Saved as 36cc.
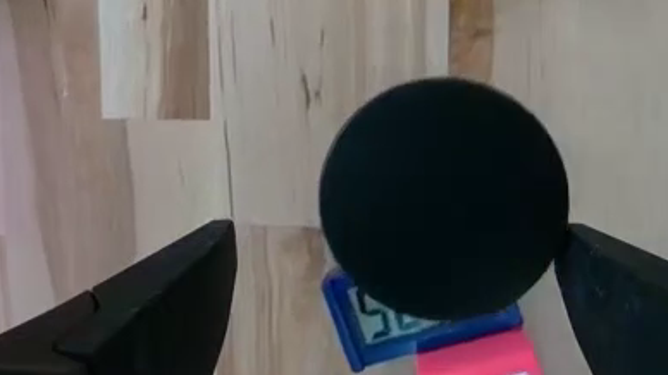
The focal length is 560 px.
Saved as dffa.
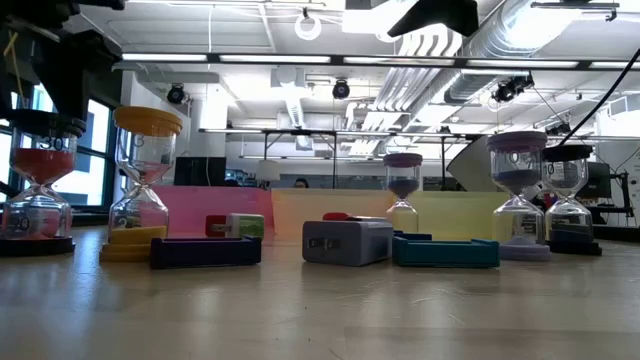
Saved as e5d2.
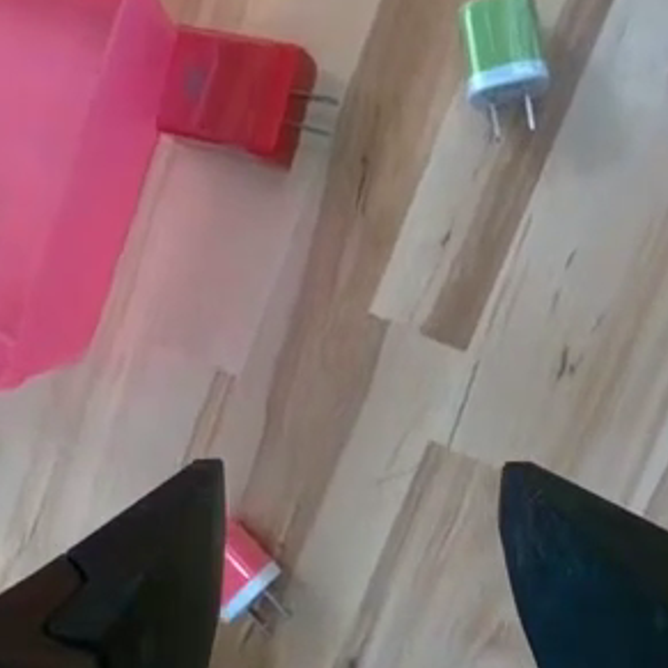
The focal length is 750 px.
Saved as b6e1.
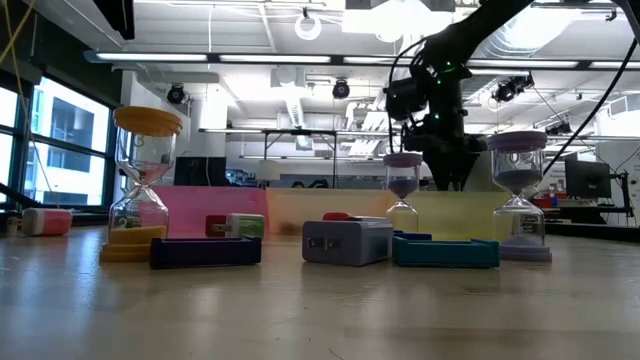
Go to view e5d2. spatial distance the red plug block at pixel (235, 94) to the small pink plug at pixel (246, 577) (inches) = 7.9
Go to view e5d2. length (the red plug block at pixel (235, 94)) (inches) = 2.8
